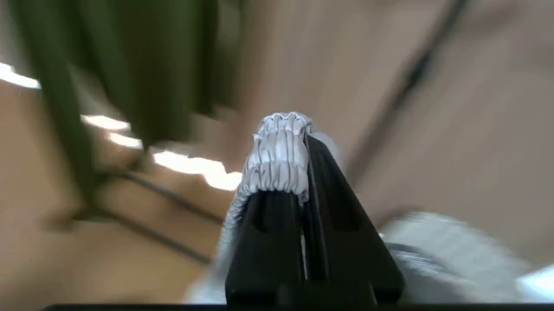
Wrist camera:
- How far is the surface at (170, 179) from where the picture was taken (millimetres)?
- Approx. 1013mm.
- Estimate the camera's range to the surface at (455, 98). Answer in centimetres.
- Approx. 65.0cm.
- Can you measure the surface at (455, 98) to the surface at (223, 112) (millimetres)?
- Approx. 605mm.
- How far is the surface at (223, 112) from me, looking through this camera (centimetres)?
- Approx. 84.3cm.
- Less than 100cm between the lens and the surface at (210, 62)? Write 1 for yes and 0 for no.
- 1
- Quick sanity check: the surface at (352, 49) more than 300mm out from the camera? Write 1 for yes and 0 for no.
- 1
